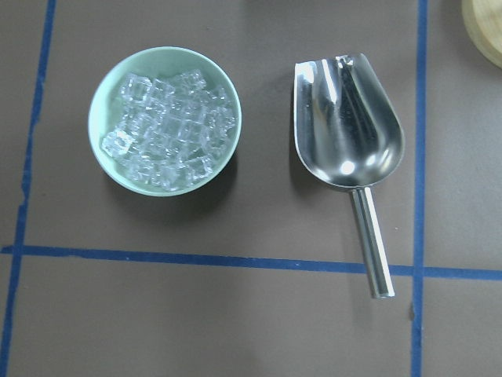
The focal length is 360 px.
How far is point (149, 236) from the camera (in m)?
0.367
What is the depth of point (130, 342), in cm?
35.7
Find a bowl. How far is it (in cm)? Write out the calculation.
Position in the image: (159, 62)
Edge pixels: (89, 121), (241, 121)
Size in pixels = 241 - 89 = 152 px
True size ≈ 13.7 cm
Distance = focal length · true size / size in pixels = 360 · 13.7 / 152 = 32.4 cm
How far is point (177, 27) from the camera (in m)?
0.391
